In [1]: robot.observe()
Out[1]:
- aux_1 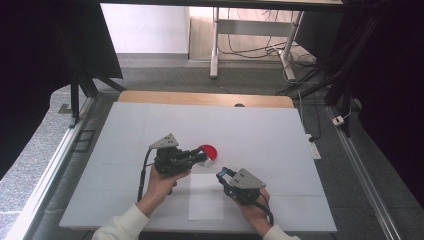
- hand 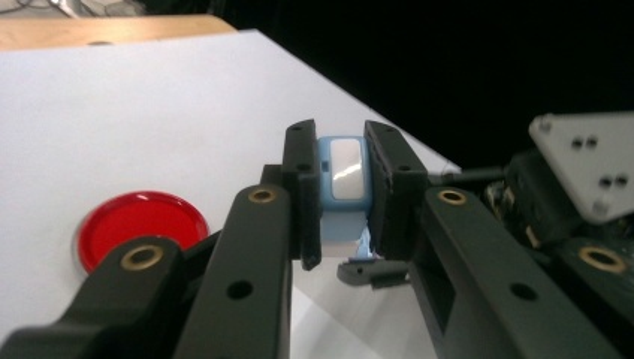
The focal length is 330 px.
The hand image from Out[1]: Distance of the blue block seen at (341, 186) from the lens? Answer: around 9.6 centimetres
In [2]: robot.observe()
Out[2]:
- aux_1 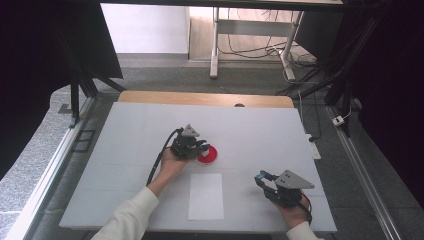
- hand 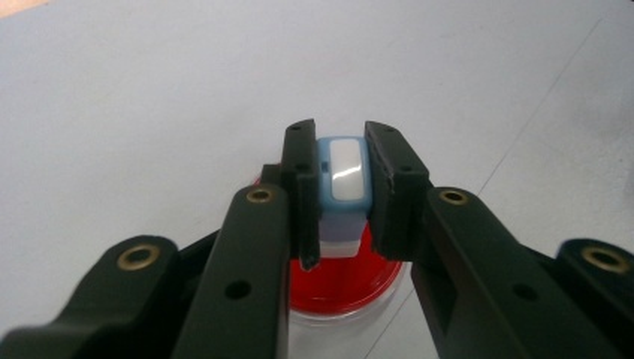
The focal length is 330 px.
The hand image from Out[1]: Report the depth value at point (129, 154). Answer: around 26.6 centimetres
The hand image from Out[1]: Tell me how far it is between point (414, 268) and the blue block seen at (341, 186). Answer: around 3.0 centimetres
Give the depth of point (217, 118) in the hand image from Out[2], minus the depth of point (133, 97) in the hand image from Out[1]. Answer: -13.2 centimetres
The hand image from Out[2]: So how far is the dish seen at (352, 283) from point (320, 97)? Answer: around 11.6 centimetres
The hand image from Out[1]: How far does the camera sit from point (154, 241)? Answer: around 6.4 centimetres
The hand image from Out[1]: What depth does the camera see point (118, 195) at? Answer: around 23.6 centimetres
